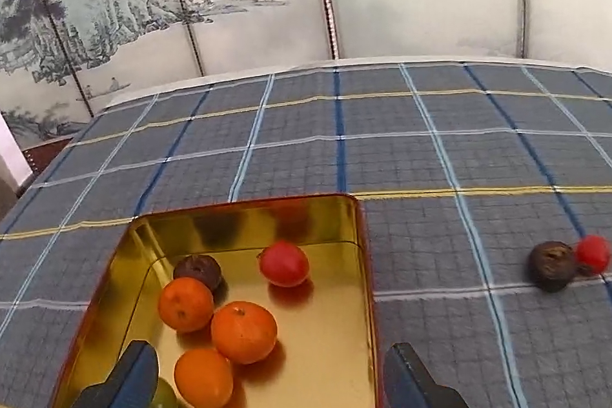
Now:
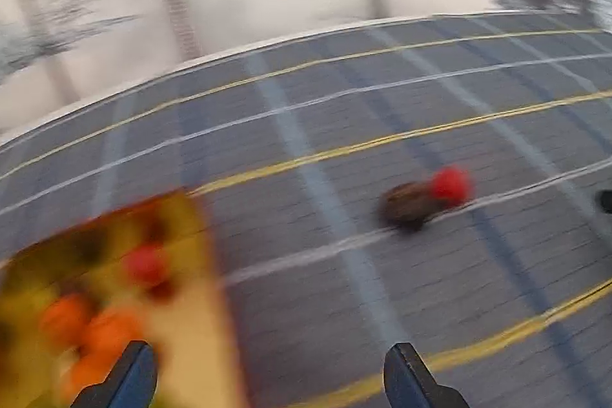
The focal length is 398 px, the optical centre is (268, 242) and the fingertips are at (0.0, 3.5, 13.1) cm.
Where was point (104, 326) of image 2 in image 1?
[237, 317]
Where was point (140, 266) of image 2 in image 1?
[285, 261]
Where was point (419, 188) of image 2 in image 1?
[570, 250]
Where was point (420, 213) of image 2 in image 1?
[564, 276]
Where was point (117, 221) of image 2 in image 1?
[263, 209]
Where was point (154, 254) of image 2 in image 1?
[299, 252]
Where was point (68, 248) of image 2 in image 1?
[200, 223]
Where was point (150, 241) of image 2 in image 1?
[288, 238]
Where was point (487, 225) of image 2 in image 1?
out of view
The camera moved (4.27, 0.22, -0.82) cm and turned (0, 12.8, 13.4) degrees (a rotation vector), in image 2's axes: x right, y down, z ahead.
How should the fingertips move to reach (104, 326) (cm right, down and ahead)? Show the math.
Match in image 1: (237, 317)
Lens distortion: too large to triangulate
Depth by eye ≈ 23.0 cm
Right of the camera ≈ -10.3 cm
Down from the camera ≈ 5.2 cm
Offset = (right, down, depth) - fingertips = (-10.3, 5.2, 23.0) - (0.0, 3.5, 13.1) = (-10.3, 1.7, 9.9) cm
Between the fingers? no
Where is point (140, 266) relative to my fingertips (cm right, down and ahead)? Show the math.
Match in image 1: (285, 261)
Lens distortion: too large to triangulate
Depth by eye ≈ 27.2 cm
Right of the camera ≈ -9.1 cm
Down from the camera ≈ 1.7 cm
Offset = (right, down, depth) - fingertips = (-9.1, 1.7, 27.2) - (0.0, 3.5, 13.1) = (-9.1, -1.8, 14.1) cm
Between the fingers? no
